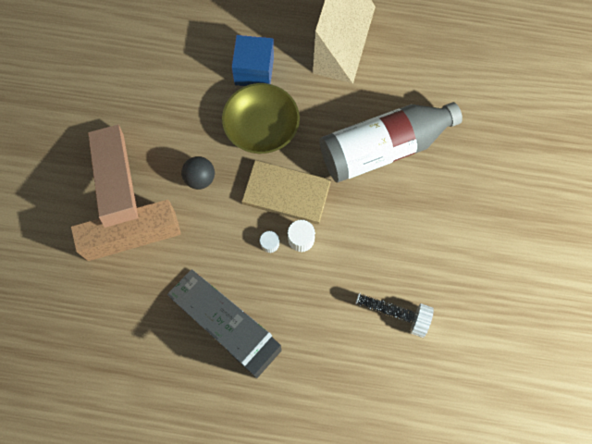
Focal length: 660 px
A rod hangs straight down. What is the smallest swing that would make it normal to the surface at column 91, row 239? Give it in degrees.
0
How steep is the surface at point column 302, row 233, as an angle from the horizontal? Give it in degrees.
0
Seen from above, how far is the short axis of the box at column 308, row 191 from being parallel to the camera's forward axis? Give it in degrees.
15
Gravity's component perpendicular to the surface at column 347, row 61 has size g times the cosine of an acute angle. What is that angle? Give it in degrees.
61
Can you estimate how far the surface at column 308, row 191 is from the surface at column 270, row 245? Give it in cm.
8.7
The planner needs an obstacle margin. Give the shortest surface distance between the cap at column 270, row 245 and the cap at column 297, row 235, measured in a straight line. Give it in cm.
1.2
